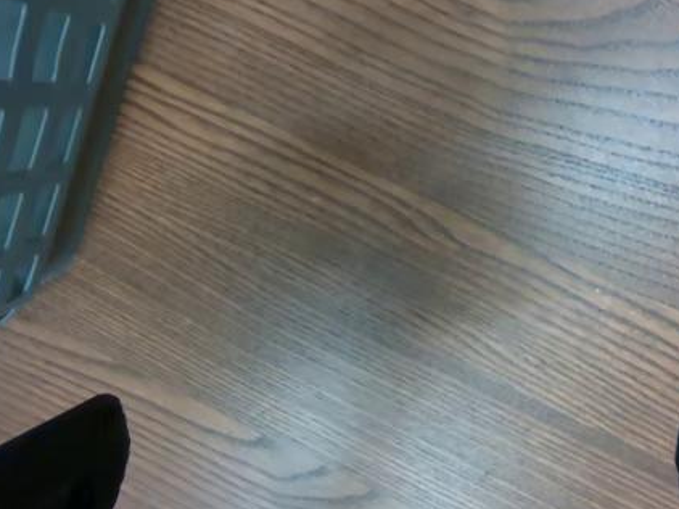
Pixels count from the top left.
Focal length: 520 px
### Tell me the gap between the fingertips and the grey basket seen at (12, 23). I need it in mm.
174 mm.

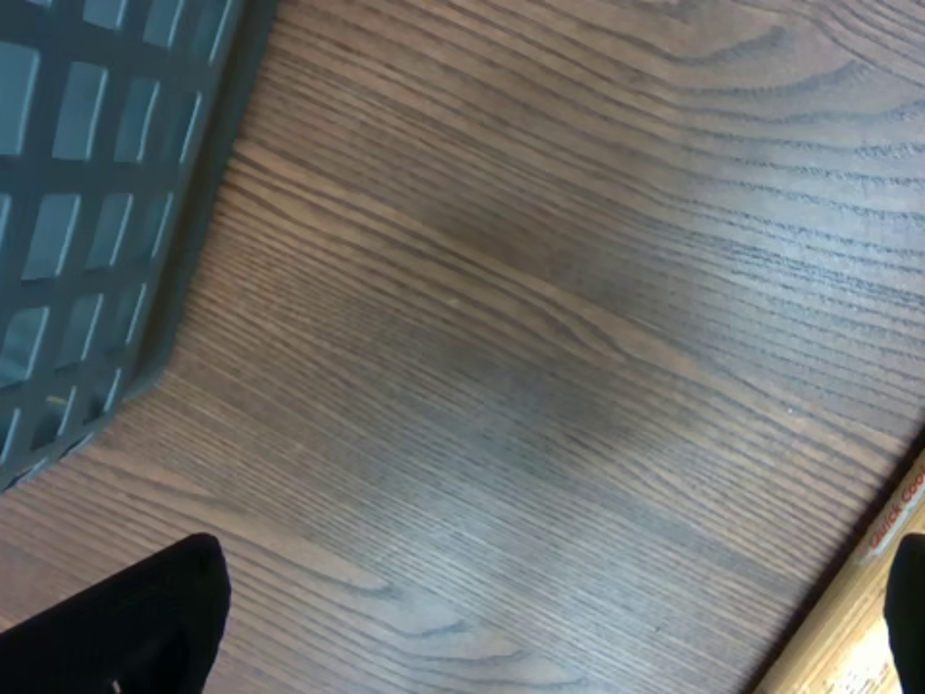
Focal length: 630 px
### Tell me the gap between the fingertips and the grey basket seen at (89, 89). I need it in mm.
173 mm.

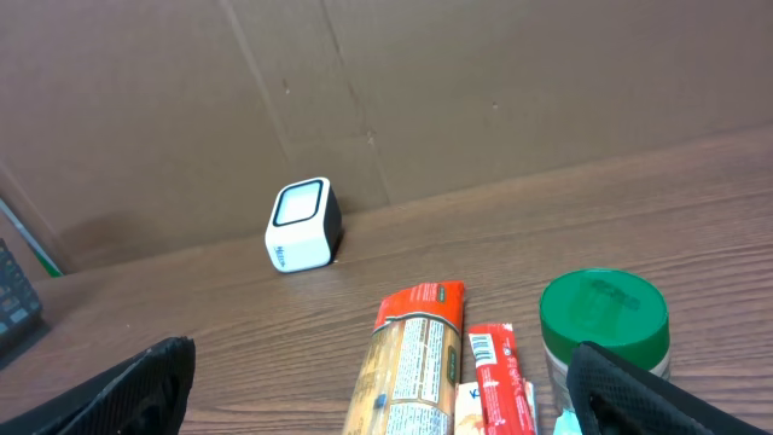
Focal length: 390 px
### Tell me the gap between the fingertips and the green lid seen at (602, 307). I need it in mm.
178 mm.

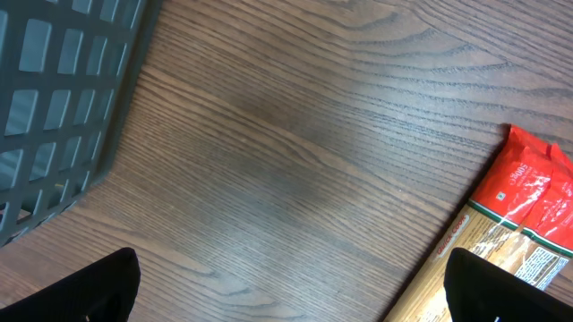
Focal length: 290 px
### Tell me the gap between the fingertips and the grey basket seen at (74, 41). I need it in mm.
173 mm.

